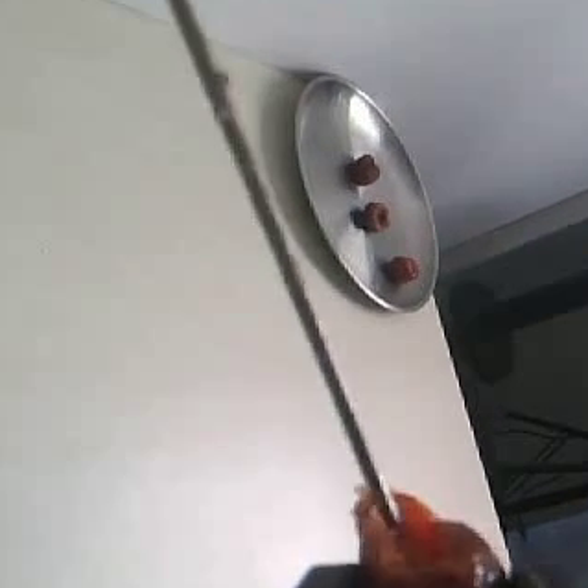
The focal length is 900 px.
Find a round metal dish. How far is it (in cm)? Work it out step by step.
Position in the image: (343, 128)
Endpoints: (319, 77), (412, 310)
Span in pixels = sqrt((412 - 319)^2 + (310 - 77)^2) = 251 px
Physical span: about 20.7 cm
Depth = focal length * physical span / span in pixels = 900 * 20.7 / 251 = 74.2 cm
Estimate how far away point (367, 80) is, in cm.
80.3
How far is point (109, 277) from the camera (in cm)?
50.7
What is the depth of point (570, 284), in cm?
271.7
